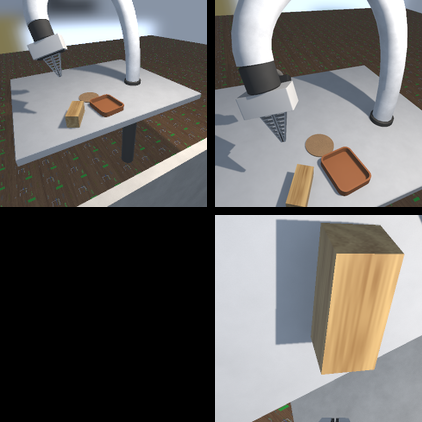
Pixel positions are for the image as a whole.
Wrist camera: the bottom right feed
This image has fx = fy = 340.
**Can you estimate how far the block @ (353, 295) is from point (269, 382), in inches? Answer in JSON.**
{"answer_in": 5.9}

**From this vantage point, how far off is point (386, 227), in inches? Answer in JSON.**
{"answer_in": 10.3}

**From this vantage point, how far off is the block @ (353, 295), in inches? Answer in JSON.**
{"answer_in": 9.2}

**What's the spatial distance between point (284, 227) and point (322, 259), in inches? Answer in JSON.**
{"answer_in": 1.4}

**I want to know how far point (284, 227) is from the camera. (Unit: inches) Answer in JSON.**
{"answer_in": 9.7}

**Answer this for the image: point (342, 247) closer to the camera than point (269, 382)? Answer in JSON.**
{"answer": true}

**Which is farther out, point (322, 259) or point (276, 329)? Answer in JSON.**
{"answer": "point (276, 329)"}

